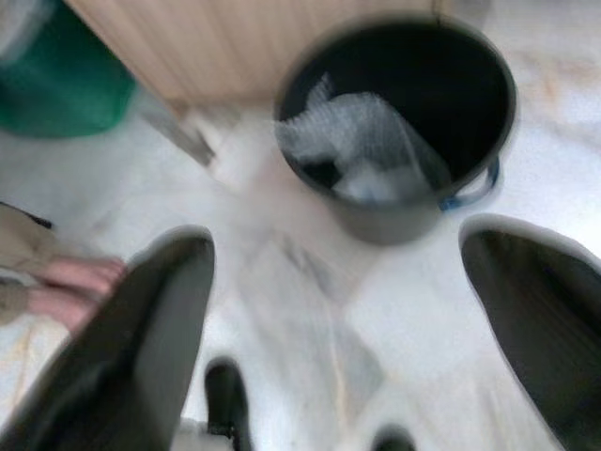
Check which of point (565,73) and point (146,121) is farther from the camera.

point (146,121)

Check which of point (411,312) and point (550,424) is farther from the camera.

point (411,312)

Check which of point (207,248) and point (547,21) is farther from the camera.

point (547,21)

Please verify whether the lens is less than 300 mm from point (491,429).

no

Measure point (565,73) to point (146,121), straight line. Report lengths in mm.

932

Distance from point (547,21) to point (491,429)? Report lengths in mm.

822

